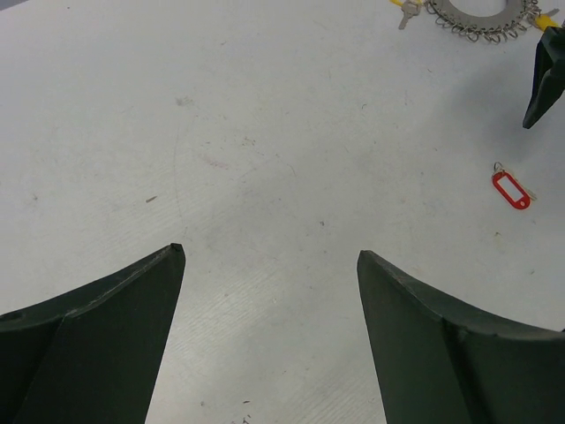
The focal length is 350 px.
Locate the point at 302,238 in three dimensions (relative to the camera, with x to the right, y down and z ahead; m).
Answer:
(0.023, 0.024, 0.363)

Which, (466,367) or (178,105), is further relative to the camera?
(178,105)

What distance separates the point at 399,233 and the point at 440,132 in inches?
5.62

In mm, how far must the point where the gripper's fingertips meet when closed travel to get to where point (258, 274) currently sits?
205

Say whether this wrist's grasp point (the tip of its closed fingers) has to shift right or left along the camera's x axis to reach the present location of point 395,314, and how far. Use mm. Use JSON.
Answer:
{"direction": "right", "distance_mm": 38}

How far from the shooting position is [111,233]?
1.177 ft

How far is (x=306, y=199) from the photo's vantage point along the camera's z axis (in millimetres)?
378

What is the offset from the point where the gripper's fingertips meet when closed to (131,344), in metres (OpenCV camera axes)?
(-0.039, 0.021, -0.048)

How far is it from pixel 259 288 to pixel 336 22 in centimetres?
37.0

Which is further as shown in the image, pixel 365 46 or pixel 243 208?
pixel 365 46

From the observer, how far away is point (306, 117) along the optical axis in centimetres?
41.5

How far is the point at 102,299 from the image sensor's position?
0.088 meters

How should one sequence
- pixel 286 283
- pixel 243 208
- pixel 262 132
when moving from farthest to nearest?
pixel 262 132, pixel 243 208, pixel 286 283

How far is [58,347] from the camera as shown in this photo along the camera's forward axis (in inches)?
2.70

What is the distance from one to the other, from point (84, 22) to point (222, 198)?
0.319m

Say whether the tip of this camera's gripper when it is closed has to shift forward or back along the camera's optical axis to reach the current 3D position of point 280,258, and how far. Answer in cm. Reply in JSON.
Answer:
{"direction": "forward", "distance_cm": 20.6}

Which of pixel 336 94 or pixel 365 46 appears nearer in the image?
pixel 336 94

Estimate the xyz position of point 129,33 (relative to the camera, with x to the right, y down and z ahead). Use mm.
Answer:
(-199, -240, 452)

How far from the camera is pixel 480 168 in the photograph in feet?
1.301

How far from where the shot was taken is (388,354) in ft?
0.344

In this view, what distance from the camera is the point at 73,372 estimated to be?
7.3 cm

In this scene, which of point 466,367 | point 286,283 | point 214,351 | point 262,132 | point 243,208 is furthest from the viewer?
point 262,132

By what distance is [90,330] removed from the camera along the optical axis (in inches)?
3.13

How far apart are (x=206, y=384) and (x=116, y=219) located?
0.190 meters

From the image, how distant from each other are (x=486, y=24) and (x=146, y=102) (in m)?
0.463

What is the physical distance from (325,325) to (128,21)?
458 mm

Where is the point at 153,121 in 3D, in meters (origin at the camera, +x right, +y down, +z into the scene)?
(-0.150, -0.111, 0.407)
